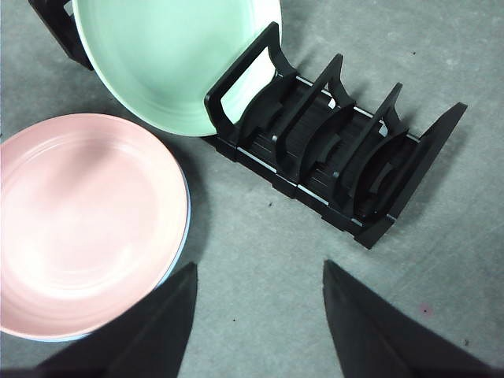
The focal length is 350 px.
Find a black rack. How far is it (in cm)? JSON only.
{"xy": [324, 171], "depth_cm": 33.8}
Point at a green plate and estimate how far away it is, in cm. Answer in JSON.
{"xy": [158, 53], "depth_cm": 31.4}
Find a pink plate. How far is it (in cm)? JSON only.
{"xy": [95, 204], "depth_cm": 34.3}
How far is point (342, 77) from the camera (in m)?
0.393
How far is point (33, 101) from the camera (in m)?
0.398
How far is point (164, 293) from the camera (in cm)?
9.7
